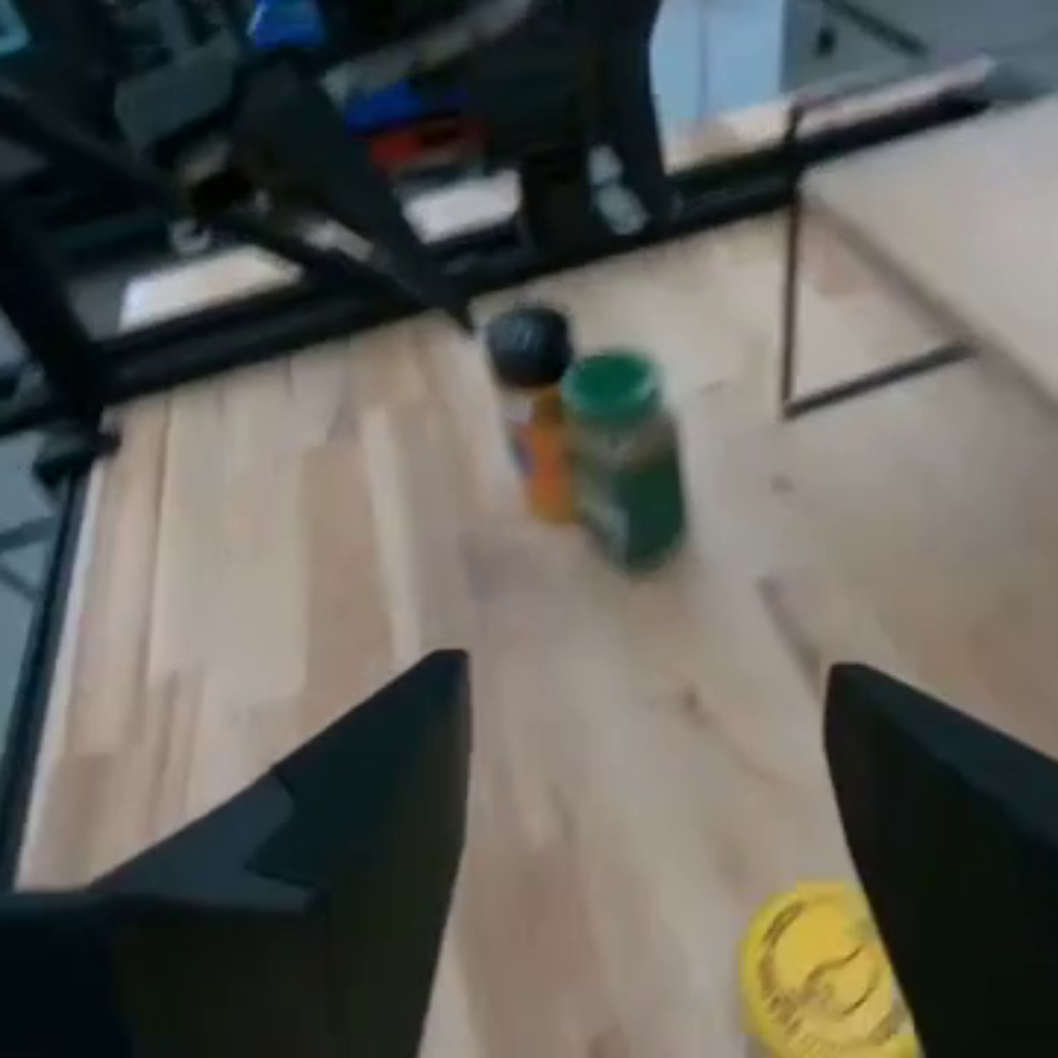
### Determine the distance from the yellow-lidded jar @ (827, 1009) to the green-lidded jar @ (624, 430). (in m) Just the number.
0.25

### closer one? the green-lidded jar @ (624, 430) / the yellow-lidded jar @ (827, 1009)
yellow-lidded jar

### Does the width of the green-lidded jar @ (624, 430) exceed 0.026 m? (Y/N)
Y

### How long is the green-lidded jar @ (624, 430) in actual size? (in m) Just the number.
0.11

